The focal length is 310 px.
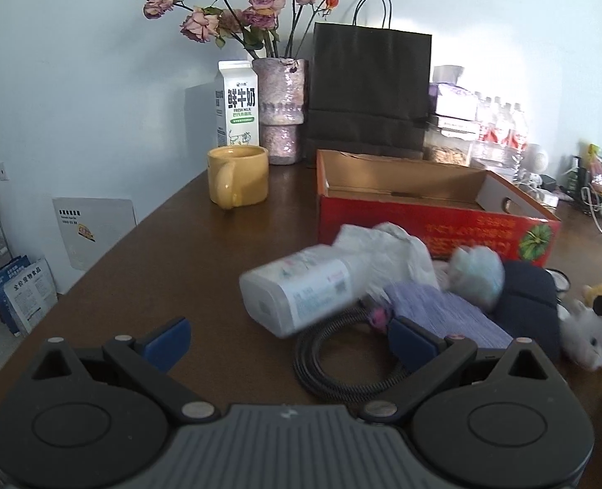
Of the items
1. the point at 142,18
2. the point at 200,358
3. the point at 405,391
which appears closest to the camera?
the point at 405,391

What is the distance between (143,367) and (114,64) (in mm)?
977

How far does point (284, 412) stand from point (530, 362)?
0.247ft

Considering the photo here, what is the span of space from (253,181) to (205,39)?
0.990 feet

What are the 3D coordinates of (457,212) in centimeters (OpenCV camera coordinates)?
(17.0, -3.5, 30.7)

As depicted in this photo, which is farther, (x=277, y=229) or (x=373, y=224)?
(x=277, y=229)

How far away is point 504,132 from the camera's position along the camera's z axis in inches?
24.87

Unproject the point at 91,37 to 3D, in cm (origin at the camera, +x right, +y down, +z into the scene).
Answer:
(-64.2, -64.3, 63.8)

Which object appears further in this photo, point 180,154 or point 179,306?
point 180,154

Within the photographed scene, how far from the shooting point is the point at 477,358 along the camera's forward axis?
8.3cm

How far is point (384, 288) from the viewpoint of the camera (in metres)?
0.242

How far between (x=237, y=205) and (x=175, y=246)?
0.444 feet

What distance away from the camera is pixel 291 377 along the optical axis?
206mm

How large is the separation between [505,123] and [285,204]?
0.623 m

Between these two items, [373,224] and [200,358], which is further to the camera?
[373,224]

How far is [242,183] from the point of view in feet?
1.458

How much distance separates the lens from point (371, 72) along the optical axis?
0.568 meters

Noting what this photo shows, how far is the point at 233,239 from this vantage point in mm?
378

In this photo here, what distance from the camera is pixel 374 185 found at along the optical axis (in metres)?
0.530

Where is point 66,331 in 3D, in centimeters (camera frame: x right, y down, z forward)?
(-21.4, 8.0, 21.7)

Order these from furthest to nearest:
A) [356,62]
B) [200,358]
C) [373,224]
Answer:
1. [356,62]
2. [373,224]
3. [200,358]

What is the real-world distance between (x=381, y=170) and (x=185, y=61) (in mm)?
591

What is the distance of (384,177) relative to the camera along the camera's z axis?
1.710 ft
